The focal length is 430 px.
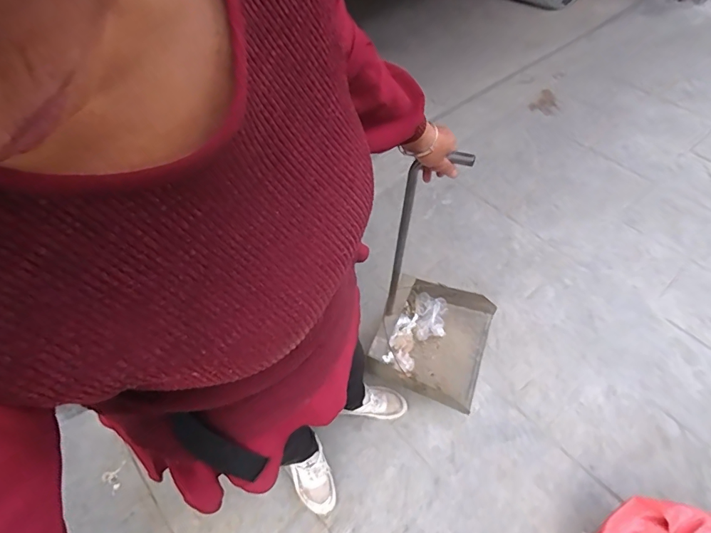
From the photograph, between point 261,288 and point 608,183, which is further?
point 608,183

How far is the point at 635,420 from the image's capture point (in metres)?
1.18

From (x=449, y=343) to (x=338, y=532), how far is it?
0.55 meters

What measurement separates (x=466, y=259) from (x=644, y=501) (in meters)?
0.87

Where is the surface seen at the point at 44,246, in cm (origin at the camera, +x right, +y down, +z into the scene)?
(-12.1, -0.8, 16.8)

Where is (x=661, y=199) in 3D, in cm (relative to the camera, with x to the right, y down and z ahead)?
(117.6, -25.9, 165.4)

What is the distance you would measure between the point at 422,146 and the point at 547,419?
925 millimetres

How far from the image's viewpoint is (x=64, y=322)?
0.577 feet

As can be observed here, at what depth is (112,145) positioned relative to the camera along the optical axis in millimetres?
183

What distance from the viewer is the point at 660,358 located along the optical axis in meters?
1.29

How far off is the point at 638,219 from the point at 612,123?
550mm

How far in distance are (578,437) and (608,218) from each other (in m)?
0.87

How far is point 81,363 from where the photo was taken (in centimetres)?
18.1

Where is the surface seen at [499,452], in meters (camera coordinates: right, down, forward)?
(0.385, 0.500, 1.155)

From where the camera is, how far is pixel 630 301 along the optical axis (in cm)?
140.3

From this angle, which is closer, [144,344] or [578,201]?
[144,344]

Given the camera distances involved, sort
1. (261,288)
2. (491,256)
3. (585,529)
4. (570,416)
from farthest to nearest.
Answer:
(491,256)
(570,416)
(585,529)
(261,288)

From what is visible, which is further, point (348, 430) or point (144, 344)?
point (348, 430)

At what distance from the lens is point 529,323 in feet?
4.52

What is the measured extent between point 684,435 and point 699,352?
11.08 inches

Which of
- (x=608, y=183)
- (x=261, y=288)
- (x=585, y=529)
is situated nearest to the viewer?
(x=261, y=288)

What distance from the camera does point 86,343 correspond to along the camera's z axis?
0.597 feet

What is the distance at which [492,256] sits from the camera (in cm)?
155.5
